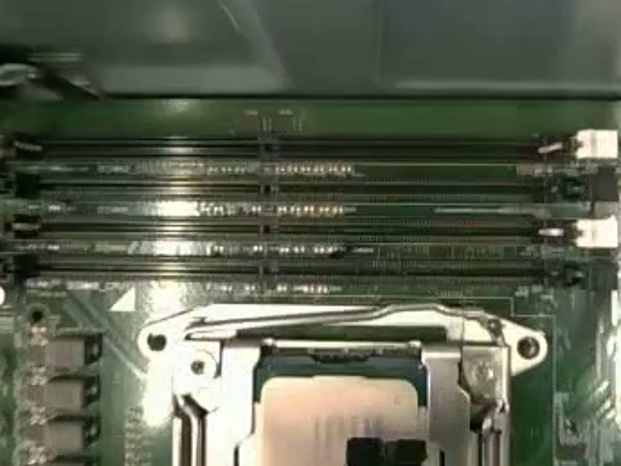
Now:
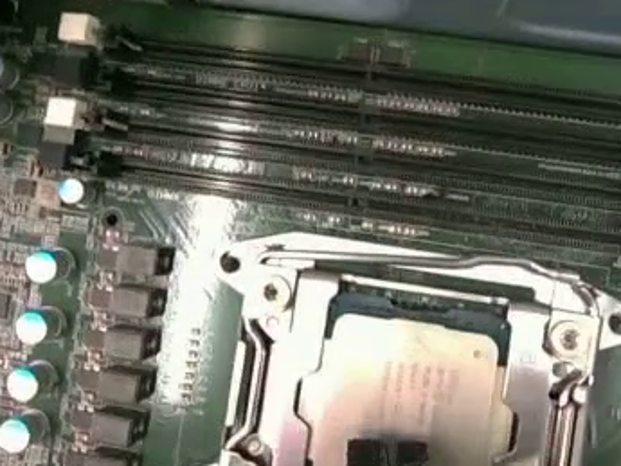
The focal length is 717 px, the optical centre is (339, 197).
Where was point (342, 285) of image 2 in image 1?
[265, 349]
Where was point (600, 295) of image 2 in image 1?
[506, 325]
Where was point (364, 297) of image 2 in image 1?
[287, 358]
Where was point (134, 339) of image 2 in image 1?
[73, 428]
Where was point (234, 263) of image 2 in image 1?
[160, 342]
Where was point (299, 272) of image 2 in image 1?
[222, 342]
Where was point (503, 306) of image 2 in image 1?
[417, 348]
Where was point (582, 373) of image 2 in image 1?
[498, 401]
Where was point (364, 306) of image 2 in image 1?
[288, 367]
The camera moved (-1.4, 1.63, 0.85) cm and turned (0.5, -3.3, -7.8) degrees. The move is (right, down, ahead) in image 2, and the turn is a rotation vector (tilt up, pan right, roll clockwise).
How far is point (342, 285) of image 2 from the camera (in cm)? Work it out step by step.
Match in image 1: (265, 349)
Lens distortion: small
Without the rotation = (265, 349) rotated by (-0.5, 3.3, 7.8) degrees = (286, 346)
Parallax in y = 346 - 285 = 61 px
Pixels from centre = 346 - 197 = 149 px
Depth = (focal length · move down - pixels from centre · move ahead) / parallax = (717 · 1.63 - 149 · 0.85) / 61 = (1168.71 - 126.65) / 61 = 1042.06 / 61 = 17.1 cm
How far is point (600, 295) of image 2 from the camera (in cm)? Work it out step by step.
Match in image 1: (506, 325)
Lens distortion: small
Without the rotation = (506, 325) rotated by (-0.5, 3.3, 7.8) degrees = (531, 358)
Parallax in x = 531 - 600 = -69 px
Pixels from centre = 531 - 339 = 192 px
Depth = (focal length · move right - pixels from centre · move ahead) / parallax = (717 · (-1.4) - 192 · 0.85) / (-69) = (-1003.8 - 163.2) / (-69) = -1167 / (-69) = 16.9 cm
